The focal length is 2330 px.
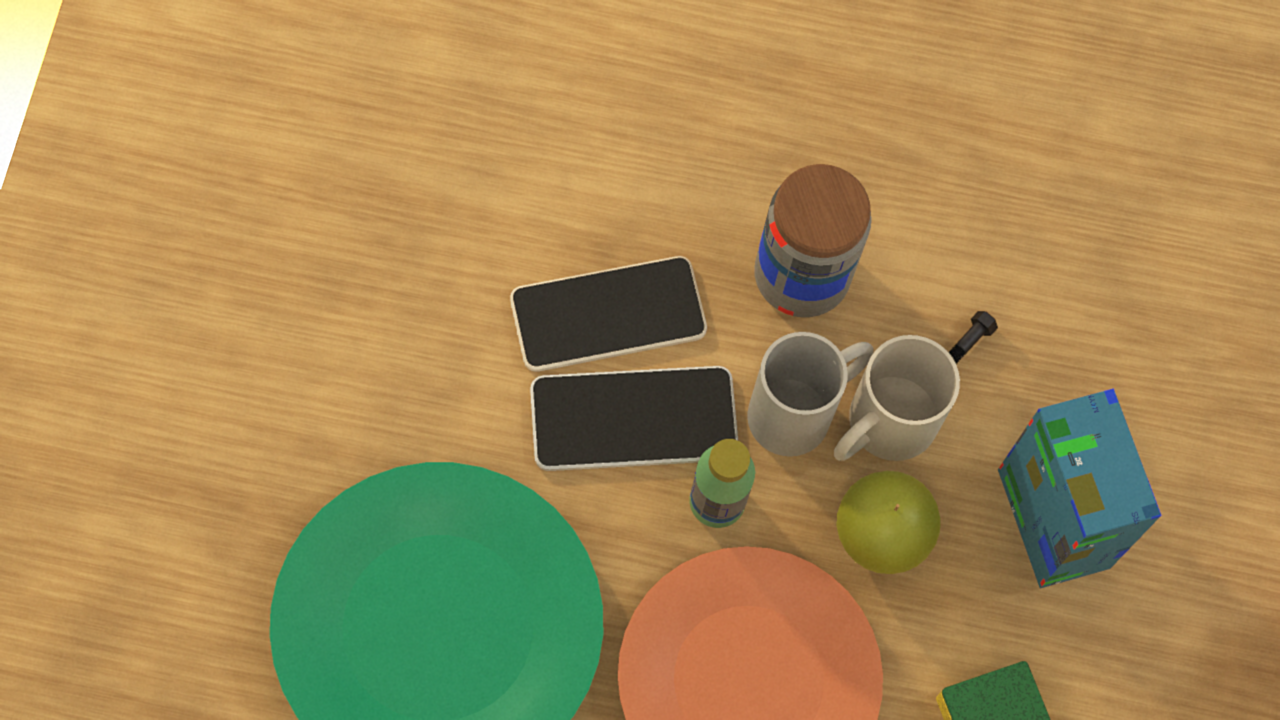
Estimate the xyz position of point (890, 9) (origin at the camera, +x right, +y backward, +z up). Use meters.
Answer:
(0.214, -1.988, 0.299)

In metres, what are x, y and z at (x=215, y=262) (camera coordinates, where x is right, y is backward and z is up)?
(-0.342, -1.880, 0.079)

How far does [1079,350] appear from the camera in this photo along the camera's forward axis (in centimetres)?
189.2

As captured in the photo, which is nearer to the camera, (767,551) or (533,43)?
(767,551)

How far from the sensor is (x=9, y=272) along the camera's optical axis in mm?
1868

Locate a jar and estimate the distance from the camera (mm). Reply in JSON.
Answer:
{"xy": [812, 240], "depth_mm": 1761}

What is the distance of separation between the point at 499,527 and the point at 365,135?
0.356m

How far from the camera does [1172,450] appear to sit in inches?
73.51

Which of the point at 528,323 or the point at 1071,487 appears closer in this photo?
the point at 1071,487

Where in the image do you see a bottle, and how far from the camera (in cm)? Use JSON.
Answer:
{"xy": [722, 484], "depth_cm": 173.9}

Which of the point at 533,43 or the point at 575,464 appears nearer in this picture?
the point at 575,464

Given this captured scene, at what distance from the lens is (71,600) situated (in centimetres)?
178.2

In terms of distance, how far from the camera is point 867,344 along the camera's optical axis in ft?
5.885

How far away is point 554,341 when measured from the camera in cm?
186.3

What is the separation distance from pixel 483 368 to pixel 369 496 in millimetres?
143

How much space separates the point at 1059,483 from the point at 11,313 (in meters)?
0.832

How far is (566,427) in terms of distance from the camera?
184.0 cm

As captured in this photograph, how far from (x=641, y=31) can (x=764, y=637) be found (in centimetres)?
53.0

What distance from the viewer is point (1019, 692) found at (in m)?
1.763
